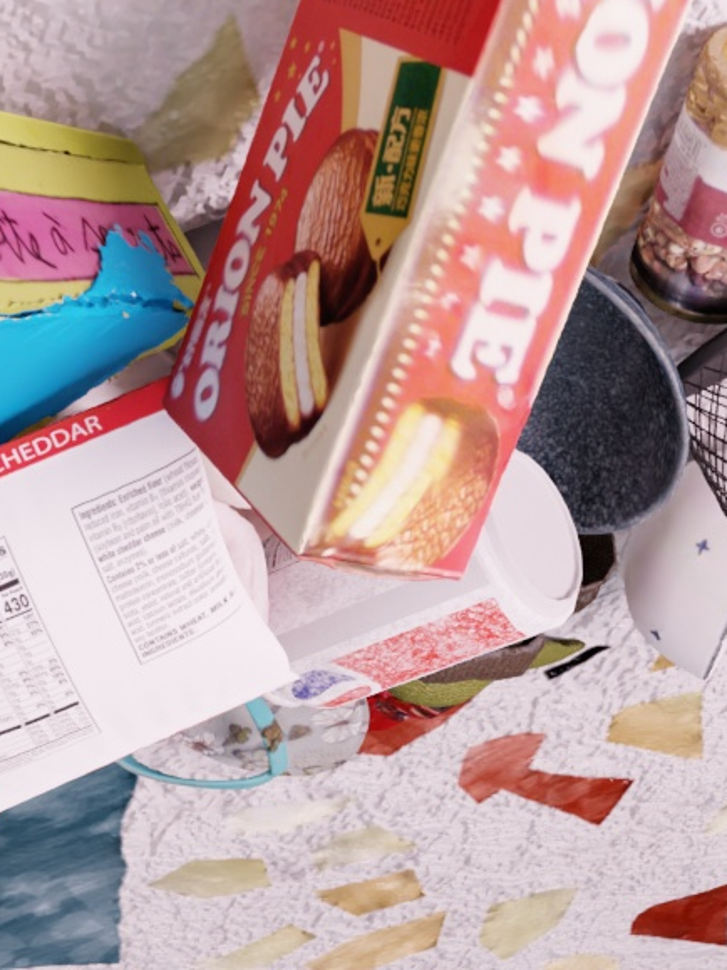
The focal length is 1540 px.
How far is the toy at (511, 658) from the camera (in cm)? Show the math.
Opposite edges: (389, 715), (614, 538)
Physical size ≈ 13.6 cm
Apparent size = √((614 - 389)² + (715 - 538)²) = 286 px
Depth = focal length × physical size / apparent size = 1540 × 13.6 / 286 = 73.2 cm
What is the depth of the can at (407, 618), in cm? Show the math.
Opposite edges: (273, 632), (574, 525)
Physical size ≈ 13.0 cm
Apparent size = √((574 - 273)² + (632 - 525)²) = 319 px
Depth = focal length × physical size / apparent size = 1540 × 13.0 / 319 = 62.8 cm
